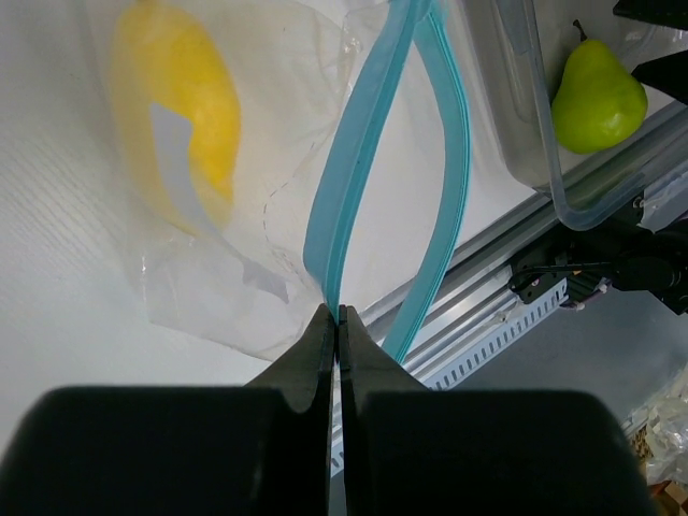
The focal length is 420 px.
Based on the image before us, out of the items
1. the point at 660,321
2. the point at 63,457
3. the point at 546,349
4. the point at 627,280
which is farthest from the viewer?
the point at 660,321

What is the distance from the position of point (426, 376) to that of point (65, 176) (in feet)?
1.239

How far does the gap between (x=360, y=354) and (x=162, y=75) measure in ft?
0.748

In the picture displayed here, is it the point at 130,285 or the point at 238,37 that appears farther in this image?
the point at 130,285

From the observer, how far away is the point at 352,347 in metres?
0.101

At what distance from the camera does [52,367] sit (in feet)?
0.949

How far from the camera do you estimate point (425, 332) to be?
43.6cm

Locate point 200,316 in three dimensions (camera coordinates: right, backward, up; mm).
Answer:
(-111, -321, -42)

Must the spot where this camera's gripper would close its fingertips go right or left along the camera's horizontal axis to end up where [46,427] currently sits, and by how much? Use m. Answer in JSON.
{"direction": "left", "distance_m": 0.020}

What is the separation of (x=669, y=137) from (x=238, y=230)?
20.01 inches

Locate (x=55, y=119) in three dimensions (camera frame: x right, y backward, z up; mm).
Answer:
(-167, -239, 82)

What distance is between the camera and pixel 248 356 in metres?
0.355

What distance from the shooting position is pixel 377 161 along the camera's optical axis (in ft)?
1.114

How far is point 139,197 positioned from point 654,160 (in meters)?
0.547

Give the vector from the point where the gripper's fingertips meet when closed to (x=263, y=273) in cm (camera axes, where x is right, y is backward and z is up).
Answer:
(-6.1, -17.4, 1.0)

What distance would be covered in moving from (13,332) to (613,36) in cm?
55.3

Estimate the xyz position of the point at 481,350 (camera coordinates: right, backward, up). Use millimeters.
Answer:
(157, -485, -103)

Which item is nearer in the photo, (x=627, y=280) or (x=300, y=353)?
(x=300, y=353)

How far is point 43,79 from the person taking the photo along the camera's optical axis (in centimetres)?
23.0

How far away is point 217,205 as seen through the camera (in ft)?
0.949

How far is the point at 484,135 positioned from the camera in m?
0.374

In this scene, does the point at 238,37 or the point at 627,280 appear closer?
the point at 238,37

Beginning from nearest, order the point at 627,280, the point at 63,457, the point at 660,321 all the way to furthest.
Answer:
the point at 63,457 → the point at 627,280 → the point at 660,321

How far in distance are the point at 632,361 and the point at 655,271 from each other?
1.222ft

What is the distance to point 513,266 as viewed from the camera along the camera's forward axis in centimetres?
45.3

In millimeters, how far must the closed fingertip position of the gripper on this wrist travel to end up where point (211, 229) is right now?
177

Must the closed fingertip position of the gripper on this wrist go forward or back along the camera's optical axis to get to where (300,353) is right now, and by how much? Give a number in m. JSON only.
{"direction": "back", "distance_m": 0.052}
